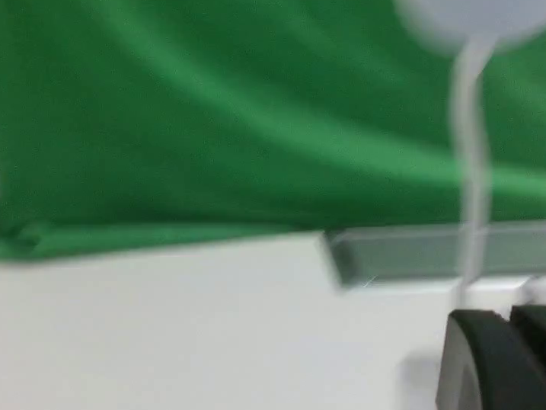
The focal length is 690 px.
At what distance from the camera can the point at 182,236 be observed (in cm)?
65.1

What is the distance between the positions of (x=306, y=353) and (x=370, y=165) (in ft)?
0.630

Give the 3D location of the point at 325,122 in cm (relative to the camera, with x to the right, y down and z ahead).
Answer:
(4.6, -7.2, 59.9)

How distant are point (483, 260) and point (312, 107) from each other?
0.196 meters

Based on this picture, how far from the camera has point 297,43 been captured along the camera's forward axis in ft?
1.844

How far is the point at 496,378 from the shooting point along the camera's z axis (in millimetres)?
97

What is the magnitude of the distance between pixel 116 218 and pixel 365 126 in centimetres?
24.9

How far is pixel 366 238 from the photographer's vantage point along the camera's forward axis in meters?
0.647

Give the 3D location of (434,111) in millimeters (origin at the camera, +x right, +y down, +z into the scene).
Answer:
(138, -80, 596)

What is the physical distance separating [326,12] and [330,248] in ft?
0.697

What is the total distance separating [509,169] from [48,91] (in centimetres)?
40.4

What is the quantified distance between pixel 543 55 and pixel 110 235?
0.406 meters

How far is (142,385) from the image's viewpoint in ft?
1.578

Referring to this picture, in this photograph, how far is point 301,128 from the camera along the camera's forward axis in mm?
598

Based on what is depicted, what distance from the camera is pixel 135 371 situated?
495 millimetres

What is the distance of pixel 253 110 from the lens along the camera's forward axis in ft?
1.933

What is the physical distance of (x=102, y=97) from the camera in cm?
58.1

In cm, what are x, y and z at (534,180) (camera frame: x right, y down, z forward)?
(22.9, -2.2, 61.5)
